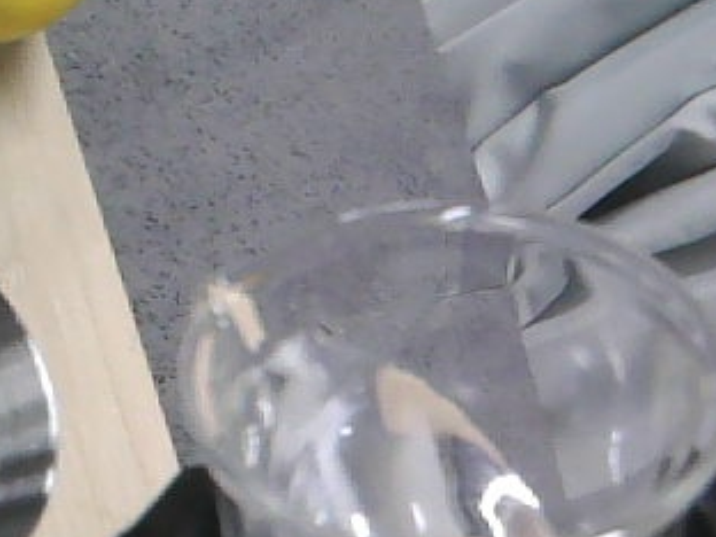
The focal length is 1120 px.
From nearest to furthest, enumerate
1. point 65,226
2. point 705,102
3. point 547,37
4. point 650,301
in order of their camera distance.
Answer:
1. point 650,301
2. point 65,226
3. point 705,102
4. point 547,37

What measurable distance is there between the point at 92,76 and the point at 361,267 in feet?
1.029

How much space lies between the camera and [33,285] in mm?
333

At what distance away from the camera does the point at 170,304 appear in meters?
0.406

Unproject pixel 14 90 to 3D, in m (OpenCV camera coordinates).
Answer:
(-0.103, -0.054, 0.351)

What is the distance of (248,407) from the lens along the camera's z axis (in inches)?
4.59

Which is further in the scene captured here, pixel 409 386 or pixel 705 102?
pixel 705 102

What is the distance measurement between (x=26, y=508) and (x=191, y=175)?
11.58 inches

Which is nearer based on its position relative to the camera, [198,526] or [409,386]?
[198,526]

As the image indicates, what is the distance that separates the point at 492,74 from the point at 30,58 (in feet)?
1.126

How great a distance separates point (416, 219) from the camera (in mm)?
120

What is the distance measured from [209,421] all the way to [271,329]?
0.015 m

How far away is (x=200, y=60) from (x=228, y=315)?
1.204 ft

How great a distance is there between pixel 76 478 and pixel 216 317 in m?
0.223

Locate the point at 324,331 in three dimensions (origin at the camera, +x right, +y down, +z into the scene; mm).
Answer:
(-4, 7, 123)

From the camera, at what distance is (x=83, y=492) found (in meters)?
0.324

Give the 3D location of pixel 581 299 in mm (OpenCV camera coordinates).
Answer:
(28, 4, 140)

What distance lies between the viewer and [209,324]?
0.120 metres

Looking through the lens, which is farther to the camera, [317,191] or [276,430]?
[317,191]

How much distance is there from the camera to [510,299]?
0.420 feet

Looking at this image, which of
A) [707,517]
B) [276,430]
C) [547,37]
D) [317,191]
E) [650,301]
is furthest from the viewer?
[547,37]

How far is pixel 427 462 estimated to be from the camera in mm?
137

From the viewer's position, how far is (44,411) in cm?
15.7
